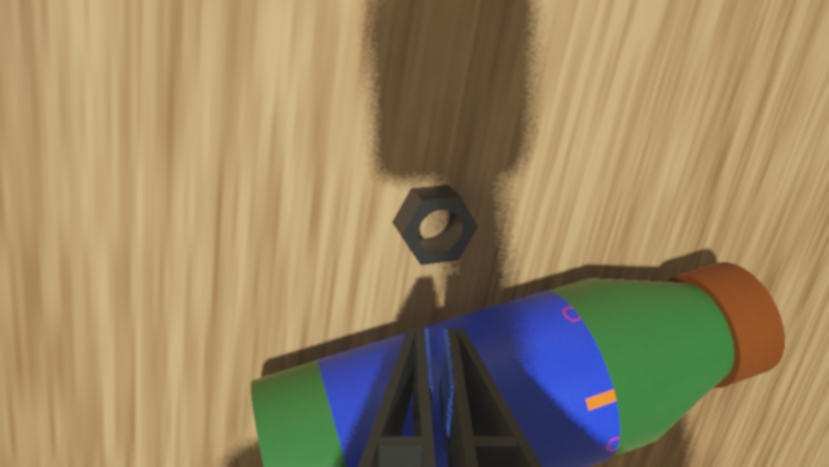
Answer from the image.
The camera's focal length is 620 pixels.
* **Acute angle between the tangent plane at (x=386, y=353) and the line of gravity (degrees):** 6
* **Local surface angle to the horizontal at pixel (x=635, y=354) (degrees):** 43
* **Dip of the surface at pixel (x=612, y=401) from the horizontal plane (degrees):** 21
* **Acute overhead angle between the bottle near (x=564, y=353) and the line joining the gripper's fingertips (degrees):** 10
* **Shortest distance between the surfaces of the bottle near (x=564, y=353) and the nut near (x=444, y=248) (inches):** 0.5
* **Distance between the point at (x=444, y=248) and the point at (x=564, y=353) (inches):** 1.4
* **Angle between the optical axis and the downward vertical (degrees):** 29
